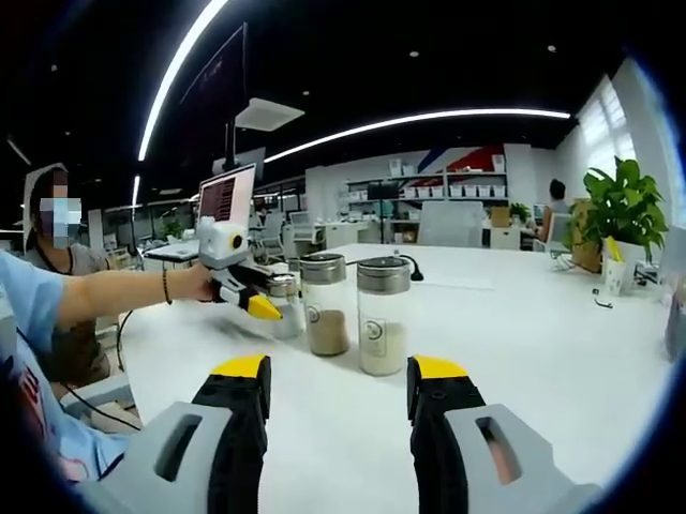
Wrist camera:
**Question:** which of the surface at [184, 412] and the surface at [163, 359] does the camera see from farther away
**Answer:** surface at [163, 359]

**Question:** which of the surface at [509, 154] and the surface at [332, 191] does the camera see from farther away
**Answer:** surface at [332, 191]

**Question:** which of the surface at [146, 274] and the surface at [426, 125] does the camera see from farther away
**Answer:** surface at [426, 125]

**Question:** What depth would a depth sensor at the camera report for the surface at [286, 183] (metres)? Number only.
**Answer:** 5.75

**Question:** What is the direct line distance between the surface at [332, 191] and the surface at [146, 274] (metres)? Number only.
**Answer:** 5.68

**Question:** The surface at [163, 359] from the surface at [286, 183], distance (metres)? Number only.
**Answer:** 6.03

